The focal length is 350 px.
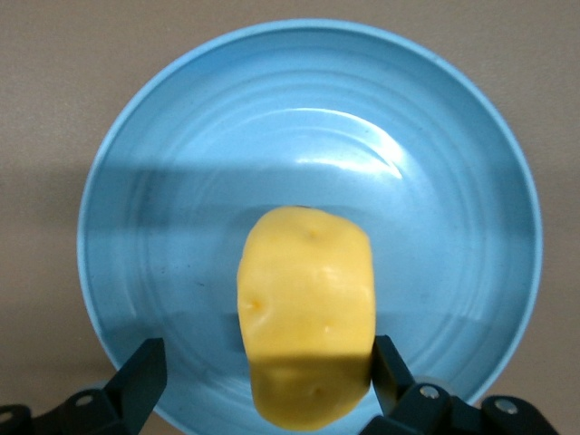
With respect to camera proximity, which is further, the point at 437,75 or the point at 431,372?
the point at 431,372

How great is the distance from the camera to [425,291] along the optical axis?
0.17m

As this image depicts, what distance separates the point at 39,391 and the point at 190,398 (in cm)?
8.9

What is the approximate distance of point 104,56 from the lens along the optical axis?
16.0 cm

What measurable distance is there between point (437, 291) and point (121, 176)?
0.15m

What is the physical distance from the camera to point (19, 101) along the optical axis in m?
0.16

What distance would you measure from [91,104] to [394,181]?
0.15 m

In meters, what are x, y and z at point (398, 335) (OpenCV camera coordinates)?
(0.051, 0.056, 0.168)

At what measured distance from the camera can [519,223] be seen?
0.472 feet

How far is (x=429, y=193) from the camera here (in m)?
0.16

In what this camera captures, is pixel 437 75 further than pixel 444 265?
No

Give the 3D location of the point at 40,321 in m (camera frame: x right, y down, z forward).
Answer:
(-0.131, 0.053, 0.181)

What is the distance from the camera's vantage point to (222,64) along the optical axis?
142 mm

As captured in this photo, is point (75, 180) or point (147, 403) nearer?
point (147, 403)

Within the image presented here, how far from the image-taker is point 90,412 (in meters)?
0.10

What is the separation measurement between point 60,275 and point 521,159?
0.22m

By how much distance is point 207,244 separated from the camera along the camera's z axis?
0.17 meters
